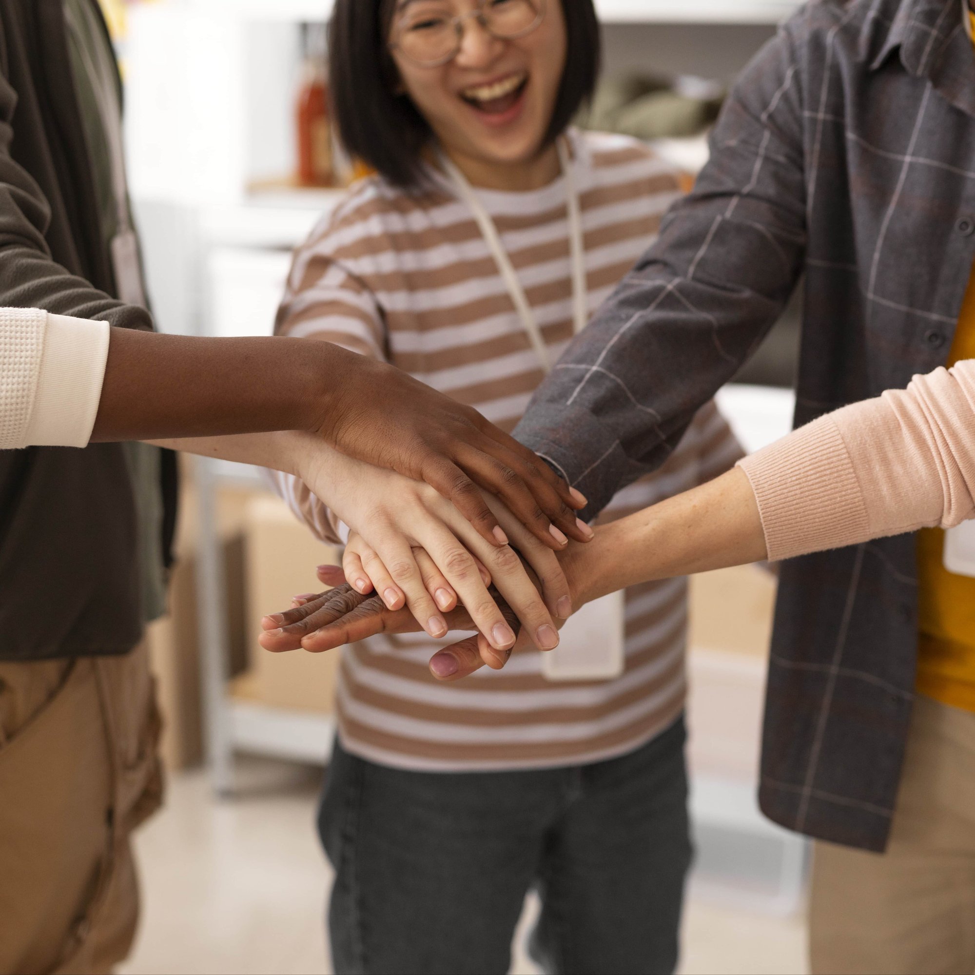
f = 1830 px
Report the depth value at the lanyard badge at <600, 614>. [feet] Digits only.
5.3
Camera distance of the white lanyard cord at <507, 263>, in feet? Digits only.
5.3
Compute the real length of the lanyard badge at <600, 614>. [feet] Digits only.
1.6
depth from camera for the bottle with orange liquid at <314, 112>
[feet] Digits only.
8.8
